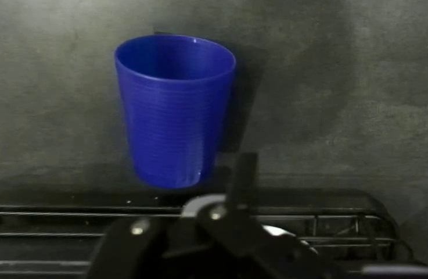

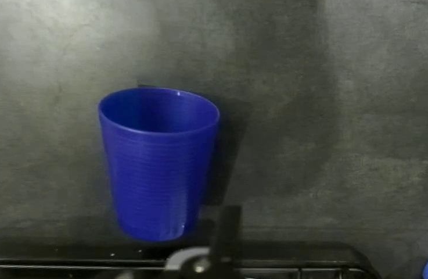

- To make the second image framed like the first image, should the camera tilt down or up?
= down
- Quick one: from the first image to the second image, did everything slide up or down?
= down
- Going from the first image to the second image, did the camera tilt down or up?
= up
